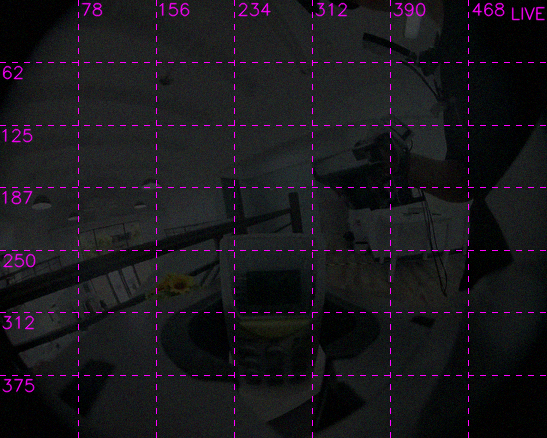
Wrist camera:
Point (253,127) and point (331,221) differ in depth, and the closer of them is point (253,127).
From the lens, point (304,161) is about 13.6 feet away.
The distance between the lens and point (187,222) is 16.7 feet.
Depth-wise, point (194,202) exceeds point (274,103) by 7.6 feet.
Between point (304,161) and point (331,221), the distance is 7.3 feet.
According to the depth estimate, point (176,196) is 16.8 feet from the camera.
